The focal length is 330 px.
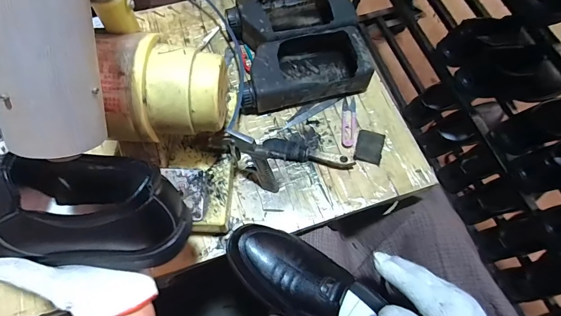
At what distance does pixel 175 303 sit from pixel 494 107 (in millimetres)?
991

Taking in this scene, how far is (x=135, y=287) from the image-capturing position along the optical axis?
1.089 feet

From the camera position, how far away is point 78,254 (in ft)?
1.01

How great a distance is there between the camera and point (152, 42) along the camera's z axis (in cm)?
35.5

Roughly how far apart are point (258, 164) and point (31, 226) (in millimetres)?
264

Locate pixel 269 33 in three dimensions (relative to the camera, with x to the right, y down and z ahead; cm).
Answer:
(-1.8, -21.2, 56.5)

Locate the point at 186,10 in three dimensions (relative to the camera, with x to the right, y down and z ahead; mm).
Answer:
(-186, -292, 657)

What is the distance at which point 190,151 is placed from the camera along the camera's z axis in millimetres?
480

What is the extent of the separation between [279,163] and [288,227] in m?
0.10

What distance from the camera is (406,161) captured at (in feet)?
1.78

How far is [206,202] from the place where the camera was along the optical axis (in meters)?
0.44

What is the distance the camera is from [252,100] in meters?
0.54

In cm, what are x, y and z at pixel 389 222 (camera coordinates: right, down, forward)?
(19.2, 11.4, 58.4)

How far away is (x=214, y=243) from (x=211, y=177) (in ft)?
0.32

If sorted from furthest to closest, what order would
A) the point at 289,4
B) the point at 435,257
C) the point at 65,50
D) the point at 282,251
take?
the point at 289,4, the point at 435,257, the point at 282,251, the point at 65,50

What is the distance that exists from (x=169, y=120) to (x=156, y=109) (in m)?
0.02

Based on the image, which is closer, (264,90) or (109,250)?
(109,250)

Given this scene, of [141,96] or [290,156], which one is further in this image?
[290,156]

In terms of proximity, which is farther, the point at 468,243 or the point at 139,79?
the point at 468,243

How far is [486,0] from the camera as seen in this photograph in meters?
0.83

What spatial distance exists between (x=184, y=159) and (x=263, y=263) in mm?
183

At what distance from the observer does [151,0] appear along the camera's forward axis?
4.482ft

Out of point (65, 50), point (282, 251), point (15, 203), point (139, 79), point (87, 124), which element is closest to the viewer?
point (65, 50)
